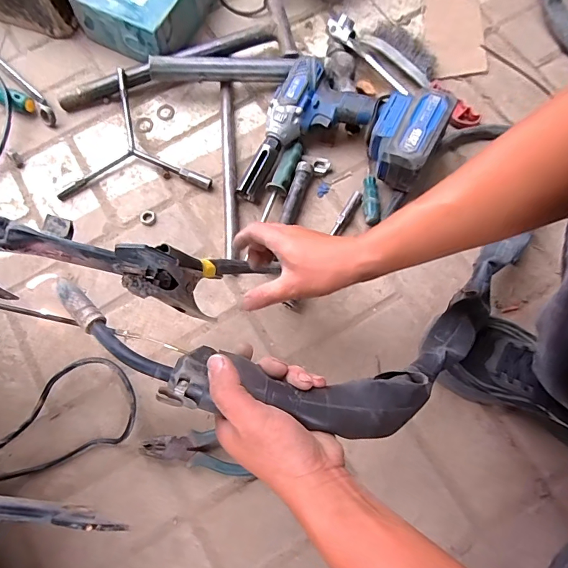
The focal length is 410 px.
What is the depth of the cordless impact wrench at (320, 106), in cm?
58.1
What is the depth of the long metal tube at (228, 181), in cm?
62.2
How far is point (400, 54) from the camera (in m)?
0.63
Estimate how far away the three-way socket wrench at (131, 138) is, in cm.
63.0
